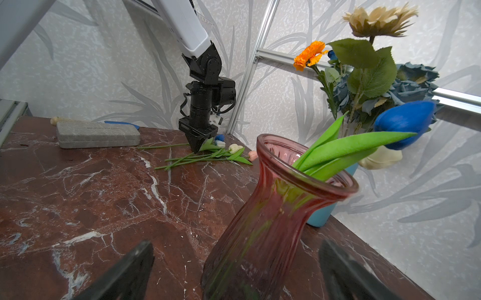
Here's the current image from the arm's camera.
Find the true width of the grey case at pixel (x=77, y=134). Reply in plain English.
I'd estimate 2.6 inches.
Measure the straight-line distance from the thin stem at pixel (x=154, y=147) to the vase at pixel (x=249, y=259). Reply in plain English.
Best guess: 17.1 inches.
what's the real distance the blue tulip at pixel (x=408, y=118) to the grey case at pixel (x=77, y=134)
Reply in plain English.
Approximately 21.6 inches.
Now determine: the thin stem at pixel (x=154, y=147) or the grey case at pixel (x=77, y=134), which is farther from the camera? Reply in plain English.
The thin stem sits farther back.
